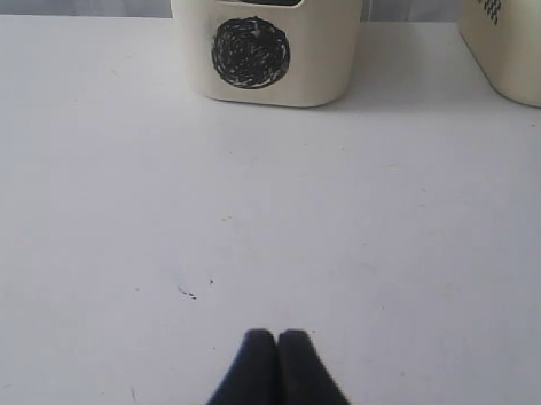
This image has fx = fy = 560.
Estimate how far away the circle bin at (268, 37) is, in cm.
47.3
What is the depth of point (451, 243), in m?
0.369
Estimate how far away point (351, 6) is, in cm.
45.4
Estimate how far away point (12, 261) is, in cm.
34.6
